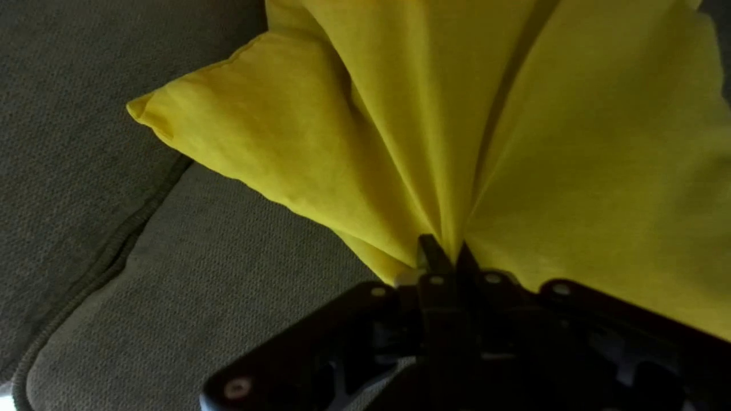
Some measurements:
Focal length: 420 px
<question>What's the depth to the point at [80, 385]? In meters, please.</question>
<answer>0.278 meters</answer>
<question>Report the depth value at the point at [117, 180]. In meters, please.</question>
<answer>0.322 meters</answer>
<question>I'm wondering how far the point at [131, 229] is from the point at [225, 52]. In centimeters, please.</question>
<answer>18.5 centimeters</answer>
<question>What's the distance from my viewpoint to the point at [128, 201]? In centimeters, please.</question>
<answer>32.8 centimeters</answer>
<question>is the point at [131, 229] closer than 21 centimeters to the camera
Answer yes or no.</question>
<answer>no</answer>
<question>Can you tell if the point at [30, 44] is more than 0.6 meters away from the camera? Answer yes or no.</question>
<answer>no</answer>
